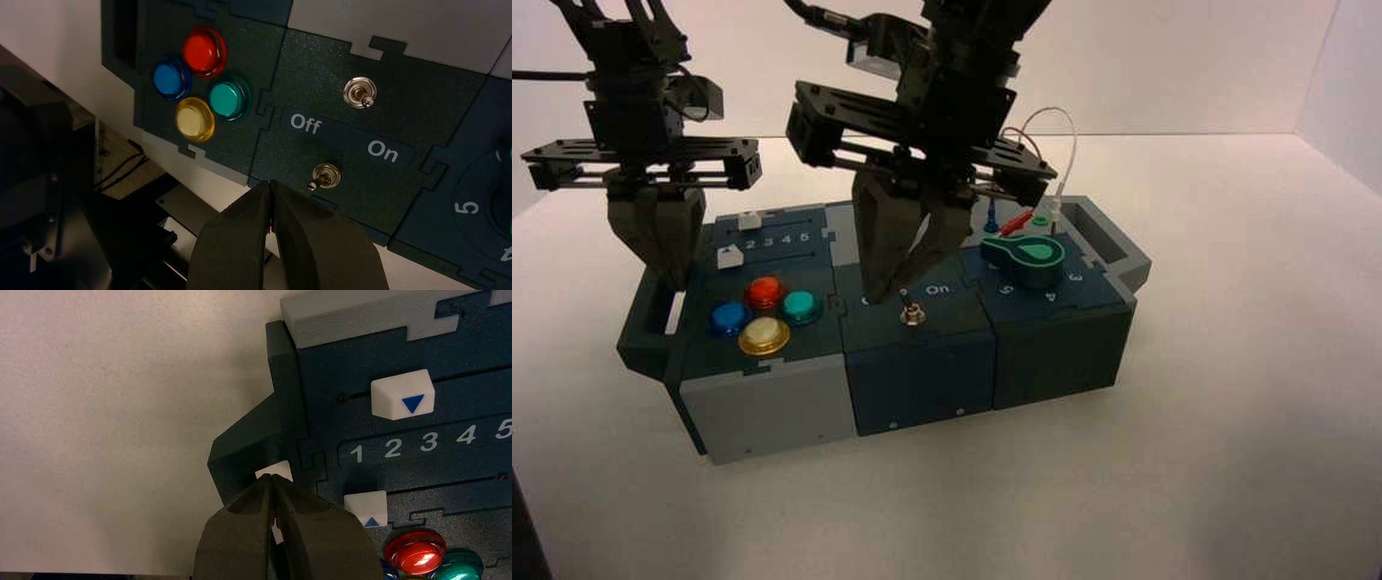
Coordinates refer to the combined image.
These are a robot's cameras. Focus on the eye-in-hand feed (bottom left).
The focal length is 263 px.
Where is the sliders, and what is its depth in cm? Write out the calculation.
Position in the image: (402, 394)
Edge pixels: (397, 374), (406, 417)
Size in the image = sqrt((406 - 397)**2 + (417 - 374)**2) = 44 px
Actual size ~ 1.5 cm
Distance = focal length * actual size / size in the image = 263 * 1.5 / 44 = 9.0 cm
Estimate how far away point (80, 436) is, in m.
0.22
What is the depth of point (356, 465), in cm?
11.2
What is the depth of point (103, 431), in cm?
21.5
